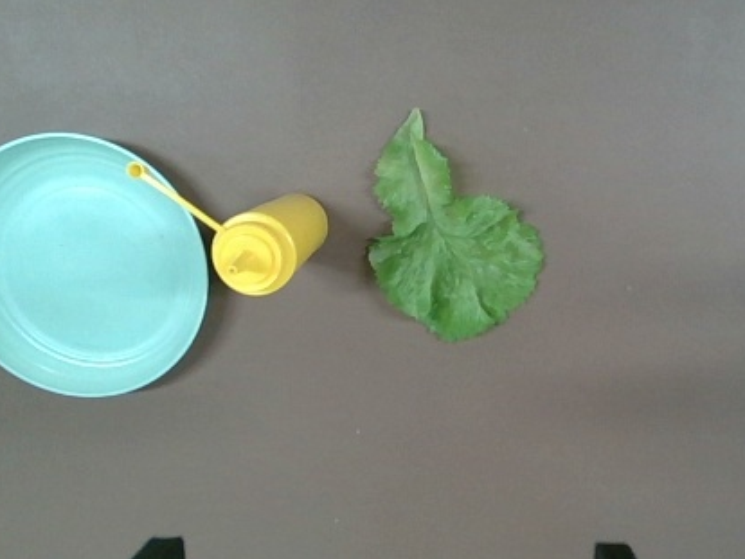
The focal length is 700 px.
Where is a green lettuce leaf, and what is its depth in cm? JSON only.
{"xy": [459, 261], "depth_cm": 52.2}
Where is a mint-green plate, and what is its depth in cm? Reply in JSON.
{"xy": [74, 270], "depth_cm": 53.1}
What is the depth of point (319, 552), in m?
0.590
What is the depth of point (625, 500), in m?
0.575
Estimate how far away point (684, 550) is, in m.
0.585
